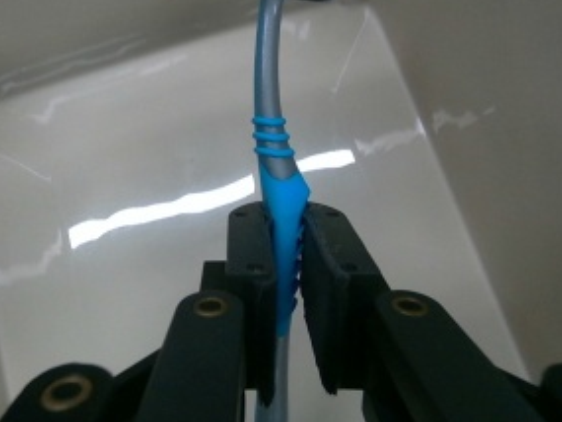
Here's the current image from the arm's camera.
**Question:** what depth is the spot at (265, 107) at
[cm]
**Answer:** 9.8

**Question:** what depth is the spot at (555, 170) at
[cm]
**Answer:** 11.5

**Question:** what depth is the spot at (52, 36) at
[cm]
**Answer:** 14.7

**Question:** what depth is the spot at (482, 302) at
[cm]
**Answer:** 15.6

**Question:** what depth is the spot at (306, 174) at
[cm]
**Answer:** 16.1

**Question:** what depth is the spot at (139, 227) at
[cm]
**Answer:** 15.4

